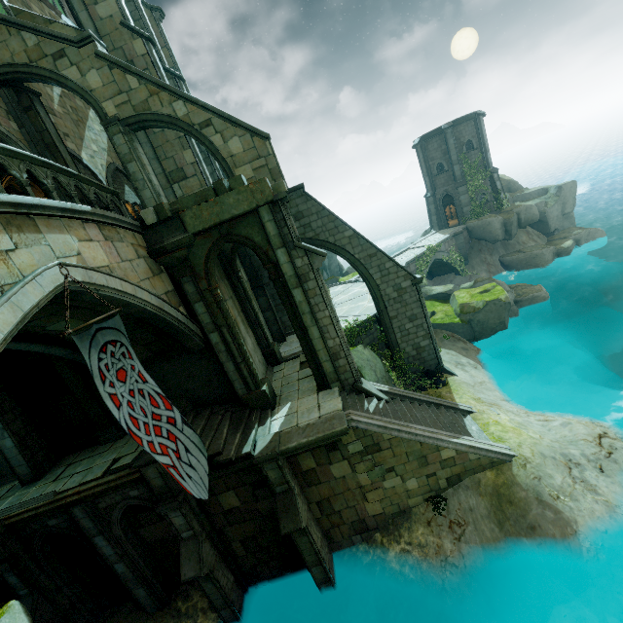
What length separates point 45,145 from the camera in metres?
13.2

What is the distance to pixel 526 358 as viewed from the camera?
18.8 meters

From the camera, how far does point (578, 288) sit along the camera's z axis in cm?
2756

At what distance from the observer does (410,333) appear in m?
15.7

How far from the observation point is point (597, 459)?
1054 centimetres

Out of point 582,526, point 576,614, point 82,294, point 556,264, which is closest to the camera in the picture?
point 82,294

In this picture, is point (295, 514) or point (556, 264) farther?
point (556, 264)

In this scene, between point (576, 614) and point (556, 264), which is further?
point (556, 264)

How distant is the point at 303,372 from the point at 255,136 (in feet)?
34.0

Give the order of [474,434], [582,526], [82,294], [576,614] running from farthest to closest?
1. [474,434]
2. [582,526]
3. [576,614]
4. [82,294]

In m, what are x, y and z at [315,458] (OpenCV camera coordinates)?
(0.14, 4.79, 10.20)

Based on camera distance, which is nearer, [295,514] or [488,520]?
[295,514]

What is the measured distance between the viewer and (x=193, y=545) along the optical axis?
9.76 metres

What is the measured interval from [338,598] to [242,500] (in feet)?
14.6

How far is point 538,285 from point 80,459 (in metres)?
28.8

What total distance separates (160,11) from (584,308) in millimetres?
38625

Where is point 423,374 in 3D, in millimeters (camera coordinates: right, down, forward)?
(5905, 3297, 16359)

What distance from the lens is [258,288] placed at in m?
18.8

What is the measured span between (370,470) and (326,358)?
13.1 ft

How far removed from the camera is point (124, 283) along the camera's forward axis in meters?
8.24

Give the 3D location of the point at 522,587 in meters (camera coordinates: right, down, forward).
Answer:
(6.02, 7.88, 8.89)

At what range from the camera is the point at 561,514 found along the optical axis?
30.8ft

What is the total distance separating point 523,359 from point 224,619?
19.1m
